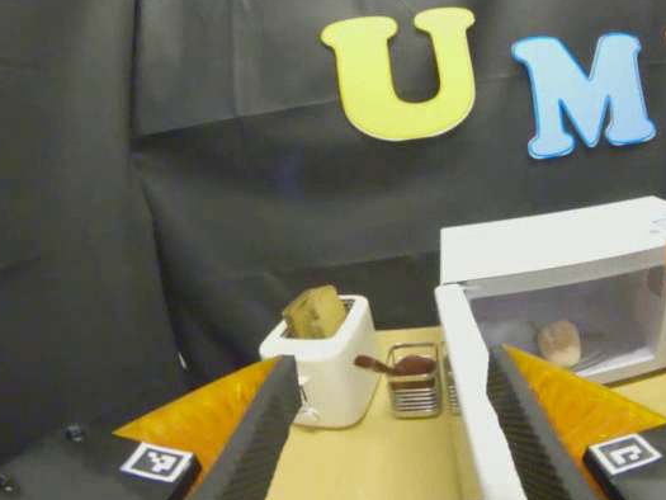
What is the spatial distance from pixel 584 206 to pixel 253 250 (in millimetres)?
791

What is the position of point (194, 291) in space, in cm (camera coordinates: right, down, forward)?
(-33.1, 12.2, 93.3)

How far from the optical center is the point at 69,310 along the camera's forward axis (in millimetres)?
676

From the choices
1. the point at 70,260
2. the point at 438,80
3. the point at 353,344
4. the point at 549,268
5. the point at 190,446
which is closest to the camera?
the point at 190,446

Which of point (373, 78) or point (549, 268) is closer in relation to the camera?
point (549, 268)

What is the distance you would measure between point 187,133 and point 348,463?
2.634 ft

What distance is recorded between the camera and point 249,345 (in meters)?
0.98

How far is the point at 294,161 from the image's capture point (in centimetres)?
86.5

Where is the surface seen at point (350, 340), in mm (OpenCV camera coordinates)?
(23, 153, 586)

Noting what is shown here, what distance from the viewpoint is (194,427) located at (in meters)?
0.10

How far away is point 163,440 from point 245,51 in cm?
93.7

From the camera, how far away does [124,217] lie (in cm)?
80.1

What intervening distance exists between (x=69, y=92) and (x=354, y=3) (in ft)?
2.26

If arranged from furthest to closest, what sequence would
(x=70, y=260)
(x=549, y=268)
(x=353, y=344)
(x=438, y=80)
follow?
(x=438, y=80), (x=70, y=260), (x=353, y=344), (x=549, y=268)

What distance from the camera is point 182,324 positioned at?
38.45 inches

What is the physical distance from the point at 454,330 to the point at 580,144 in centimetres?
72.3

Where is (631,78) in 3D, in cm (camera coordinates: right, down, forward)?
(74.0, -45.5, 71.6)

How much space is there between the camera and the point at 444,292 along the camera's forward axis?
46.5 cm

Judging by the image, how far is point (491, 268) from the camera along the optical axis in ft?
1.62

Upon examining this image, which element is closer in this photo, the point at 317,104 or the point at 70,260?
the point at 70,260

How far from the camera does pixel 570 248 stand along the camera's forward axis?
49.0 centimetres

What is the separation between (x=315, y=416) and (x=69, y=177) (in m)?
0.66

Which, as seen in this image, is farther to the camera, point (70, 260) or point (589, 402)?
point (70, 260)
